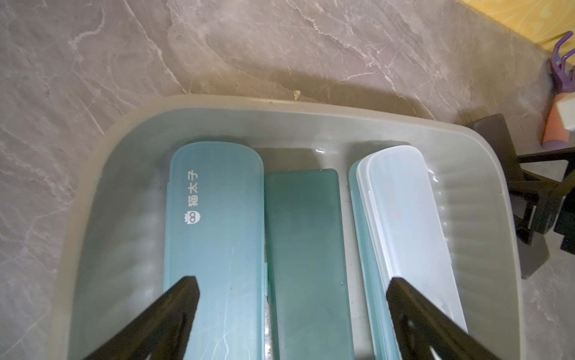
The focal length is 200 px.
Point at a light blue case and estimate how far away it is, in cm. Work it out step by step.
Pixel: (214, 204)
Edge pixels: (164, 250), (263, 250)
Size in the image = 263 − 164 = 99 px
Real size ≈ 7.4 cm
Distance = focal length × real size ÷ size in the image = 200 × 7.4 ÷ 99 = 14.9 cm
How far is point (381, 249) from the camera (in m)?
0.192
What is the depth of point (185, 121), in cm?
13.8
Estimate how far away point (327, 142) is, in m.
0.206
